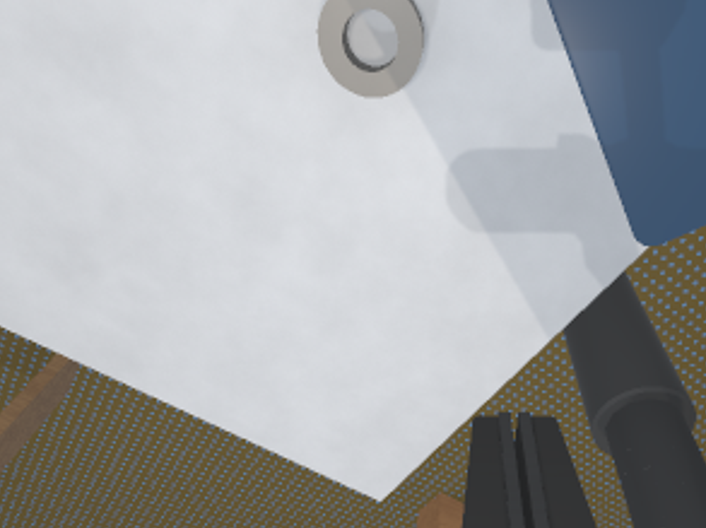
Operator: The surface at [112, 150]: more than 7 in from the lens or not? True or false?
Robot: true
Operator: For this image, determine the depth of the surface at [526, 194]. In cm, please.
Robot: 38.2 cm
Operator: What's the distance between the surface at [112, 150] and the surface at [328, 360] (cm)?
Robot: 21.9 cm
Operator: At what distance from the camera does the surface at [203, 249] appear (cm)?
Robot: 44.6 cm
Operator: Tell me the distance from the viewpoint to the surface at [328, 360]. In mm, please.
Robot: 479 mm
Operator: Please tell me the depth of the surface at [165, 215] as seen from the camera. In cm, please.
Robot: 43.8 cm
